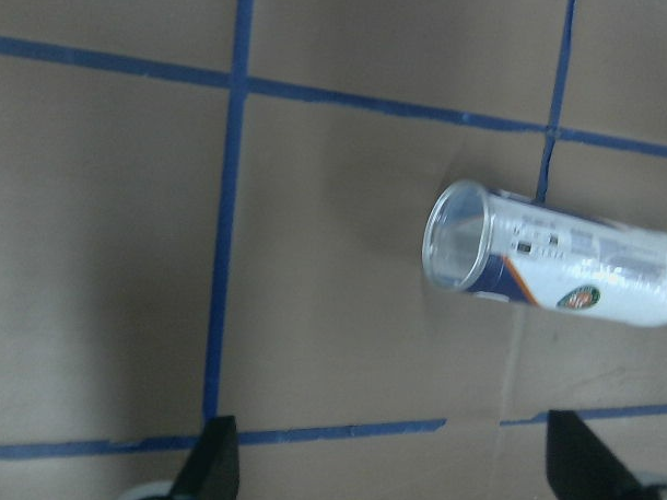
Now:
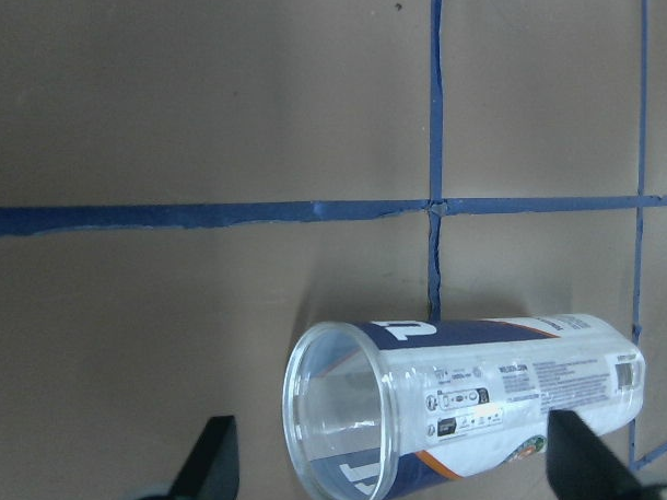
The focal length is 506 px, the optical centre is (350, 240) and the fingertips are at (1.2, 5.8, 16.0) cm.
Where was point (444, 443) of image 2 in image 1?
[520, 257]
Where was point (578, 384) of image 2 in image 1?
[635, 262]
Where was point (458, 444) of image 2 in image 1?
[531, 263]
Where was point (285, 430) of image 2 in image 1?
[423, 246]
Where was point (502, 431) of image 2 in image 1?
[564, 268]
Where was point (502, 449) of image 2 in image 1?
[563, 283]
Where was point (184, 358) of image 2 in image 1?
[374, 192]
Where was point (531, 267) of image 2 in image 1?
[630, 194]
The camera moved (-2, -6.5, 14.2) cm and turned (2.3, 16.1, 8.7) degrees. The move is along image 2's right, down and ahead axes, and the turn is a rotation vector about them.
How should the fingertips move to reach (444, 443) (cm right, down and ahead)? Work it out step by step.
In image 1: (520, 257)
Lens distortion: small
Corrected for the turn = (520, 257) rotated by (-2.3, -16.1, -8.7) degrees = (375, 262)
Parallax in y = 262 - 443 = -181 px
Pixels from centre = 262 - 240 = 22 px
Depth = (focal length * move down - pixels from centre * move ahead) / parallax = (506 * (-6.5) - 22 * 14.2) / (-181) = (-3289 - 312.4) / (-181) = -3601.4 / (-181) = 19.9 cm
Right of the camera = (x - centre x) * depth / focal length = (444 - 350) * 19.9 / 506 = 3.7 cm
Down from the camera = (y - centre y) * depth / focal length = (443 - 240) * 19.9 / 506 = 8.0 cm
Offset = (right, down, depth) - fingertips = (3.7, 8.0, 19.9) - (1.2, 5.8, 16.0) = (2.5, 2.2, 3.9) cm
Between the fingers? no
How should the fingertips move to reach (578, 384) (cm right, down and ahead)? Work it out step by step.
In image 1: (635, 262)
Lens distortion: small
Corrected for the turn = (635, 262) rotated by (-2.3, -16.1, -8.7) degrees = (472, 250)
Parallax in y = 250 - 384 = -134 px
Pixels from centre = 250 - 240 = 10 px
Depth = (focal length * move down - pixels from centre * move ahead) / parallax = (506 * (-6.5) - 10 * 14.2) / (-134) = (-3289 - 142) / (-134) = -3431 / (-134) = 25.6 cm
Right of the camera = (x - centre x) * depth / focal length = (578 - 350) * 25.6 / 506 = 11.5 cm
Down from the camera = (y - centre y) * depth / focal length = (384 - 240) * 25.6 / 506 = 7.3 cm
Offset = (right, down, depth) - fingertips = (11.5, 7.3, 25.6) - (1.2, 5.8, 16.0) = (10.3, 1.5, 9.6) cm
Between the fingers? no
